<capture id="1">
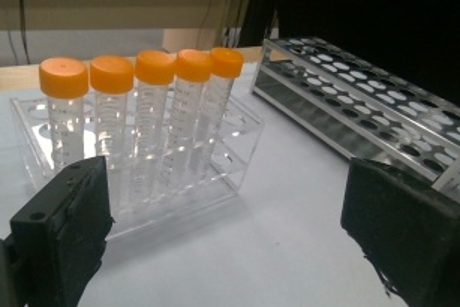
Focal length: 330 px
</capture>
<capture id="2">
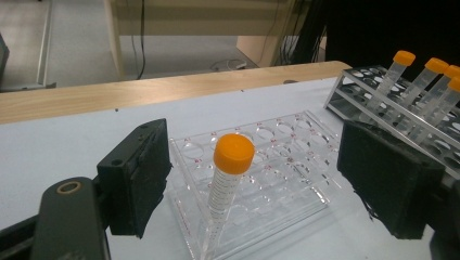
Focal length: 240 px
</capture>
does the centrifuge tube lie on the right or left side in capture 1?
Left
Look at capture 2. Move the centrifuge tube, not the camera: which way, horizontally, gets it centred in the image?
Left
